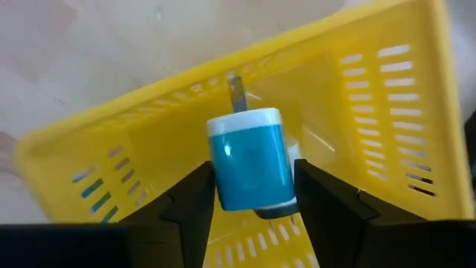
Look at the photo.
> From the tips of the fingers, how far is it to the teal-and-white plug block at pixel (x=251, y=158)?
Roughly 21 millimeters.
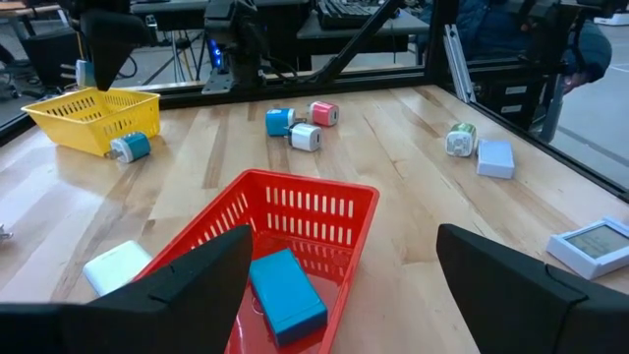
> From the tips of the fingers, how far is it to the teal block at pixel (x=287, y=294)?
Roughly 115 millimeters.
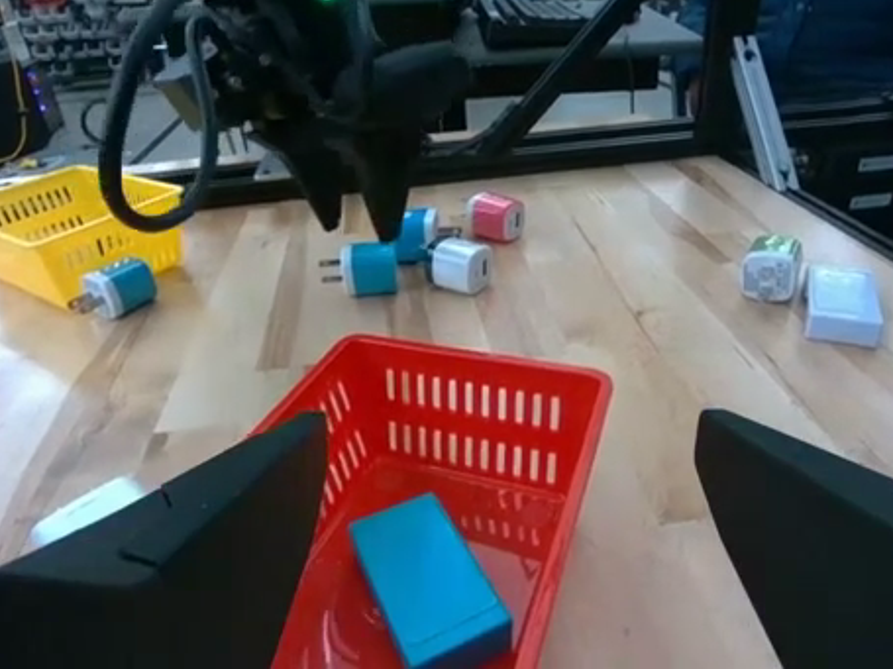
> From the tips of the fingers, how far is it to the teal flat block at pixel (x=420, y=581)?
Roughly 121 millimeters.
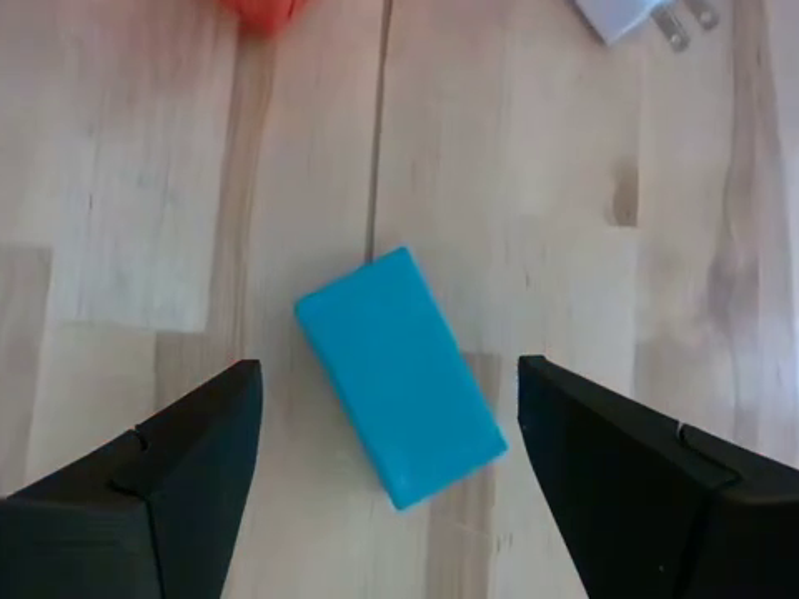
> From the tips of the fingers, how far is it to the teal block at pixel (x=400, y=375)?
Roughly 34 millimeters.
